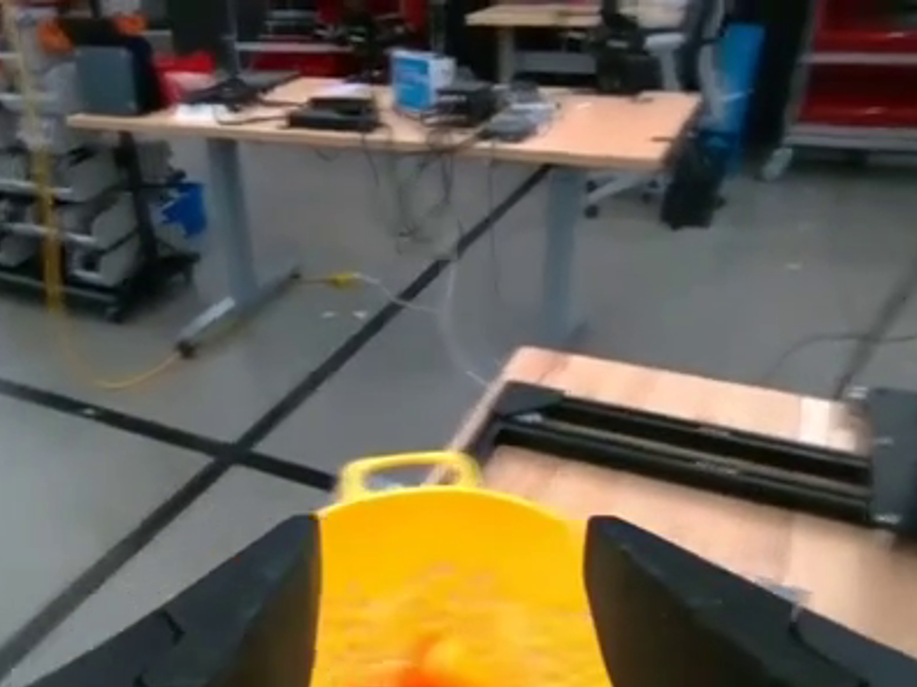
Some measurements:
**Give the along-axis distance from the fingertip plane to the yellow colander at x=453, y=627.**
149 mm

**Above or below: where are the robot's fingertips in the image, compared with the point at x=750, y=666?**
above

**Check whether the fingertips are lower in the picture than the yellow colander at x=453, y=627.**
no

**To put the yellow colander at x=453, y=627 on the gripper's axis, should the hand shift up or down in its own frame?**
down

